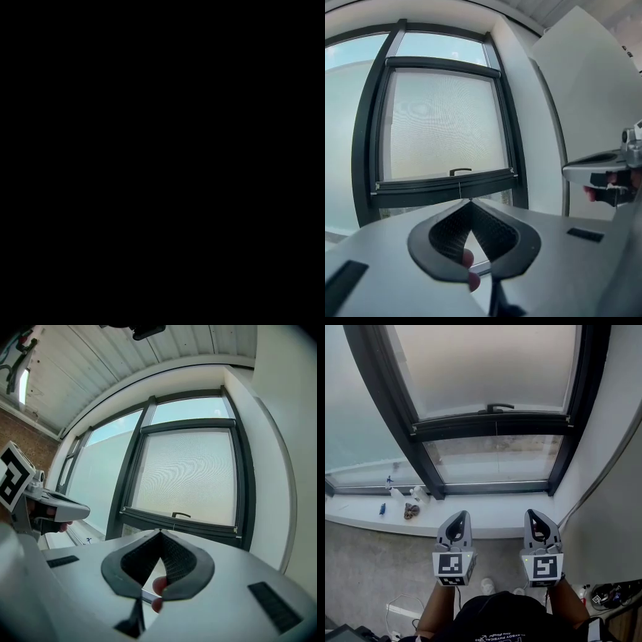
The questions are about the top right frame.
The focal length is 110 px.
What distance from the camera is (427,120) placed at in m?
0.516

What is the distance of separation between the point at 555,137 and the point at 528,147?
7.04 inches

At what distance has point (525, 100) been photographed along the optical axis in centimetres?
60.7

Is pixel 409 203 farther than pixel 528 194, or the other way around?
pixel 528 194

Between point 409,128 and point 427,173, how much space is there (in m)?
0.261

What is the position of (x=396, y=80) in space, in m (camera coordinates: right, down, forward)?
(-0.489, -0.446, 0.418)

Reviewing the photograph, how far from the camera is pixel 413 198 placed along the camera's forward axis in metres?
0.454

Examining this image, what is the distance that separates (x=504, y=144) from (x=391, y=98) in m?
0.723

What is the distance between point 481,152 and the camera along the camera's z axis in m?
0.664

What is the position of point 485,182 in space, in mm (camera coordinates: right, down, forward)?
(11, 137, 615)

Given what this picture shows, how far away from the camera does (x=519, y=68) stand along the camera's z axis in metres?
0.607

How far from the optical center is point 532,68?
514 millimetres

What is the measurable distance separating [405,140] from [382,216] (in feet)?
1.427

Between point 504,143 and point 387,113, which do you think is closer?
point 387,113

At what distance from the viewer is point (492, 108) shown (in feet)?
2.295

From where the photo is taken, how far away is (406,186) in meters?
0.443

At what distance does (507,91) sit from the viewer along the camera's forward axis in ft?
2.211

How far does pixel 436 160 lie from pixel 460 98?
40.4 cm

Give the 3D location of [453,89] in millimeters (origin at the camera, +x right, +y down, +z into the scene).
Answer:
(-177, -426, 575)

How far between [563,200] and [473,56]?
109.9 cm

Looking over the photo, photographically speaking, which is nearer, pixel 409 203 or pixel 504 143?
pixel 409 203
